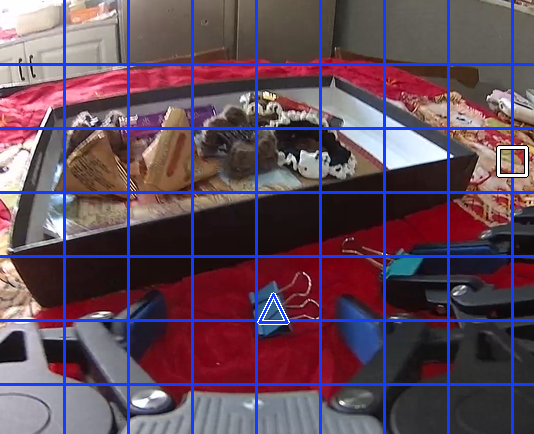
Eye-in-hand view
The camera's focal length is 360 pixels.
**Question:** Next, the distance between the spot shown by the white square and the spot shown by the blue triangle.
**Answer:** roughly 35.3 cm

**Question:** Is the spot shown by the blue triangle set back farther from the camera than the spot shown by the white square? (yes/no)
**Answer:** no

